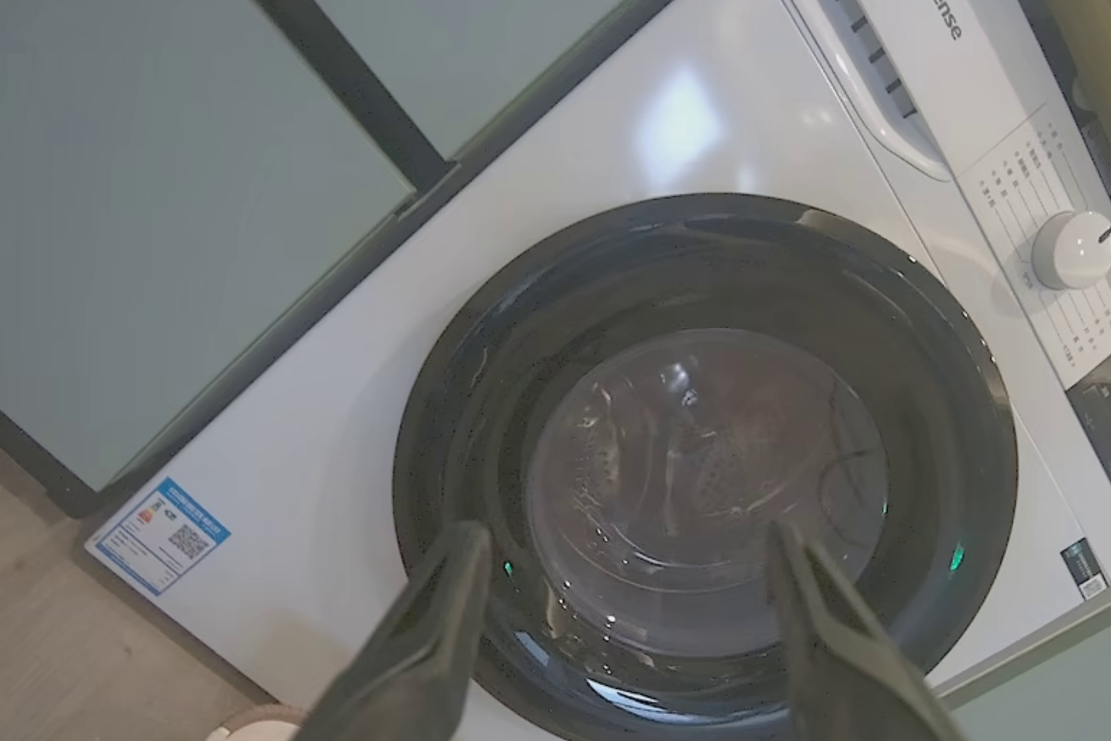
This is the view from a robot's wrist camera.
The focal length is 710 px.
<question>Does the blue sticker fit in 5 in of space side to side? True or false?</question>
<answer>true</answer>
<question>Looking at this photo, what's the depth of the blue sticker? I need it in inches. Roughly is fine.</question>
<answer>24 in</answer>
